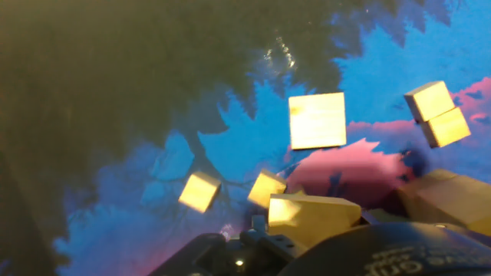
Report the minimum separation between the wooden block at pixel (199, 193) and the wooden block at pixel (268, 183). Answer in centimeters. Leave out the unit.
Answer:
3.0
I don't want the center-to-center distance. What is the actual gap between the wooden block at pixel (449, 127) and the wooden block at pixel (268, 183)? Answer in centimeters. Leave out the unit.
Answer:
14.6
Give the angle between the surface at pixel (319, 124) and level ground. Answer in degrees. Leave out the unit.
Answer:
1
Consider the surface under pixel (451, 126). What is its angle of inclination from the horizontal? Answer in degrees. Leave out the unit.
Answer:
2
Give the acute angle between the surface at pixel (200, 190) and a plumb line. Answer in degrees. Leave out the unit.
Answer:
89
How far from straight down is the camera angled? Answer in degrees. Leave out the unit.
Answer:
8
